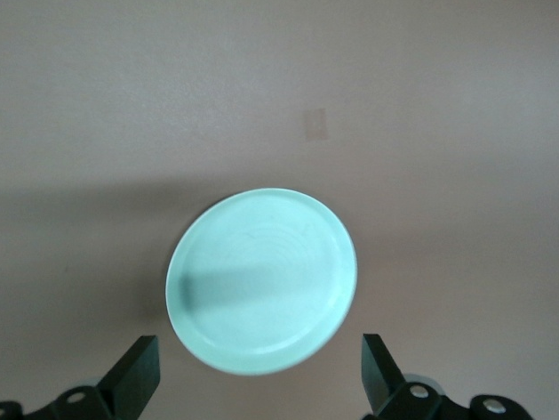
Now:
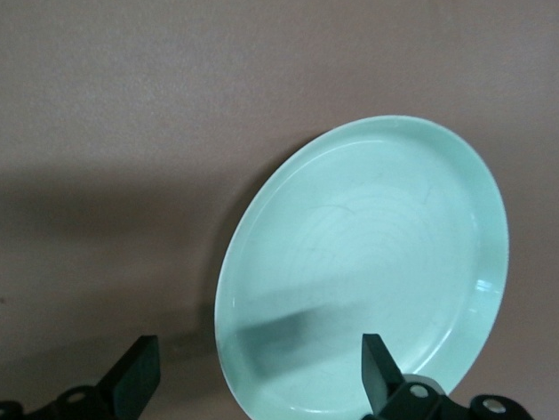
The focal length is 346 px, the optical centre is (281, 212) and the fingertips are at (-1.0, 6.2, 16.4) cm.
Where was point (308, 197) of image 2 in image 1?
[226, 228]
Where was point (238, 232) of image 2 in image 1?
[182, 243]
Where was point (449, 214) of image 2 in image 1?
[319, 240]
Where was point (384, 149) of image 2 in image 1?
[275, 203]
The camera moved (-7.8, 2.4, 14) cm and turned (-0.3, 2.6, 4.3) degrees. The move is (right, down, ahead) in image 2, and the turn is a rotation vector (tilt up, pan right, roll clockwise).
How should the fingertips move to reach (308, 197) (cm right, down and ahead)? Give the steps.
Match in image 1: (226, 228)
Lens distortion: small
Without the rotation = (226, 228) rotated by (0.3, -2.6, -4.3) degrees = (211, 231)
Parallax in x = 211 - 308 = -97 px
Pixels from centre = 211 - 281 = -70 px
Depth = (focal length * move right - pixels from centre * move ahead) / parallax = (346 * (-7.8) - (-70) * 14) / (-97) = (-2698.8 - (-980)) / (-97) = -1718.8 / (-97) = 17.7 cm
Right of the camera = (x - centre x) * depth / focal length = (308 - 281) * 17.7 / 346 = 1.4 cm
Down from the camera = (y - centre y) * depth / focal length = (197 - 212) * 17.7 / 346 = -0.8 cm
From the fingertips = (right, down, depth) - fingertips = (1.4, -0.8, 17.7) - (-1.0, 6.2, 16.4) = (2.4, -7.0, 1.3) cm
Between the fingers? no
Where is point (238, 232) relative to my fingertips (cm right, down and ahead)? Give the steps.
Match in image 1: (182, 243)
Lens distortion: small
Without the rotation = (182, 243) rotated by (0.3, -2.6, -4.3) degrees = (167, 250)
Parallax in x = 167 - 238 = -71 px
Pixels from centre = 167 - 281 = -114 px
Depth = (focal length * move right - pixels from centre * move ahead) / parallax = (346 * (-7.8) - (-114) * 14) / (-71) = (-2698.8 - (-1596)) / (-71) = -1102.8 / (-71) = 15.5 cm
Right of the camera = (x - centre x) * depth / focal length = (238 - 281) * 15.5 / 346 = -1.9 cm
Down from the camera = (y - centre y) * depth / focal length = (232 - 212) * 15.5 / 346 = 0.9 cm
From the fingertips = (right, down, depth) - fingertips = (-1.9, 0.9, 15.5) - (-1.0, 6.2, 16.4) = (-0.9, -5.3, -0.9) cm
Between the fingers? no
